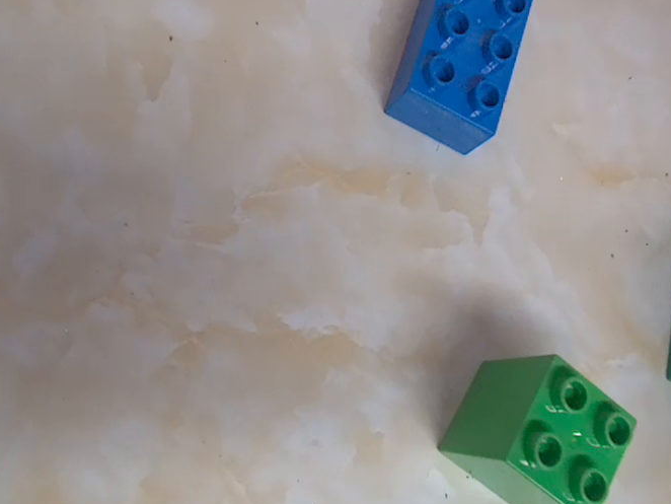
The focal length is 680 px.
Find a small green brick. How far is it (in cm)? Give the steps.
Pixel: (538, 434)
Edges: (464, 395), (616, 471)
Apparent size = √((616 − 464)² + (471 − 395)²) = 170 px
True size ≈ 4.6 cm
Depth = focal length × true size ÷ apparent size = 680 × 4.6 ÷ 170 = 18.4 cm
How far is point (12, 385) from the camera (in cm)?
17.6
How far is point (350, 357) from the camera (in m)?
0.20
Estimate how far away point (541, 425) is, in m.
0.18
